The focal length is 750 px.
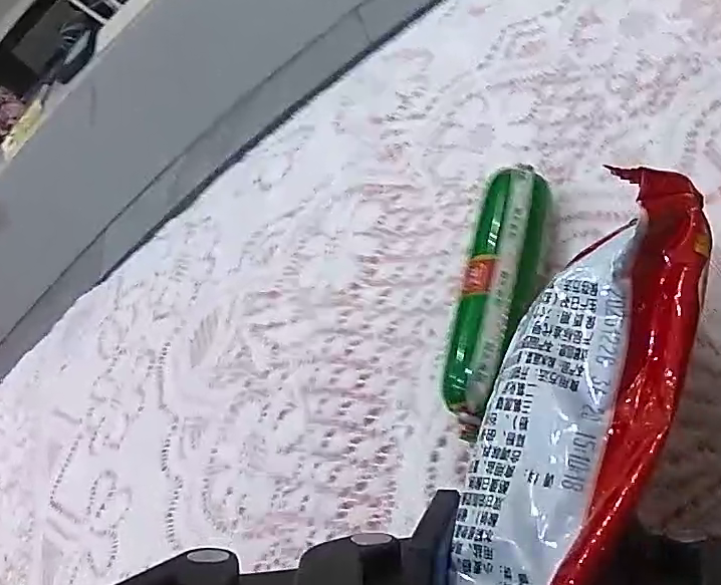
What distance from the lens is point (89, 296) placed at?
18.62 inches

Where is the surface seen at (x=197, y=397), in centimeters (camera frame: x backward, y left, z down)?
(-32.4, 7.3, 4.5)

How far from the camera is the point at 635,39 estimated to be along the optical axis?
0.865 feet

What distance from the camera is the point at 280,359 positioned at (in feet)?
0.975

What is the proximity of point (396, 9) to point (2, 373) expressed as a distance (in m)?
1.377

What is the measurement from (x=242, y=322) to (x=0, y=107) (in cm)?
181.2

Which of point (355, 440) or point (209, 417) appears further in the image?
point (209, 417)

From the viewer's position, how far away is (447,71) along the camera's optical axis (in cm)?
33.3

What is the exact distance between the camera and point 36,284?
1.873 m

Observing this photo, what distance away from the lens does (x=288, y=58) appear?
1578 mm

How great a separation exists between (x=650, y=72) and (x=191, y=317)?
0.778 feet

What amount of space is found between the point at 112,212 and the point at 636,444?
1801 mm

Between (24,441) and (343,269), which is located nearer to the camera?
(343,269)

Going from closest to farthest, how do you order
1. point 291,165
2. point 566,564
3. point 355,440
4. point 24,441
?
point 566,564 < point 355,440 < point 291,165 < point 24,441

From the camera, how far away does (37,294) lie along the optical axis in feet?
6.225

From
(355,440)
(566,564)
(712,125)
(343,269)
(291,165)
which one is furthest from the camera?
(291,165)

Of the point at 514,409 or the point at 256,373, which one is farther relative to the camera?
the point at 256,373

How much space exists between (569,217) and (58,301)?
178.2cm

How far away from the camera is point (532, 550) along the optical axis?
0.104 m

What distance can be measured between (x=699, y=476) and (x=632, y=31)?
18.3cm

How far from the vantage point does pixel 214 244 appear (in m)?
0.388

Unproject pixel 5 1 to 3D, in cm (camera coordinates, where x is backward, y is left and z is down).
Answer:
(-160.5, 90.8, -70.2)

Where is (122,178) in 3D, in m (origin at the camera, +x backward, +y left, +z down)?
(-1.712, 0.575, -0.270)
